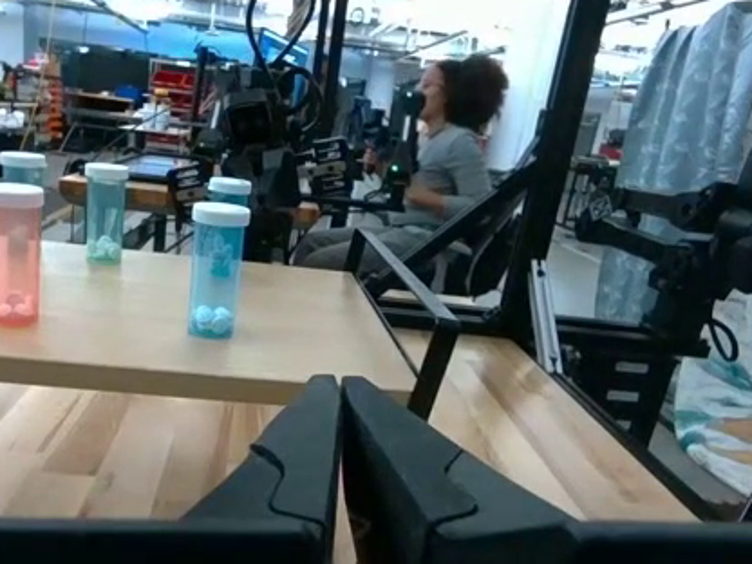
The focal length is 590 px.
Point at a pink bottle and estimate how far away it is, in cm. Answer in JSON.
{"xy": [11, 201], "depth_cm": 25.3}
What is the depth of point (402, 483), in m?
0.068
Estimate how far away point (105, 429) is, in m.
0.452
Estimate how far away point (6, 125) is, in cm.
506.6
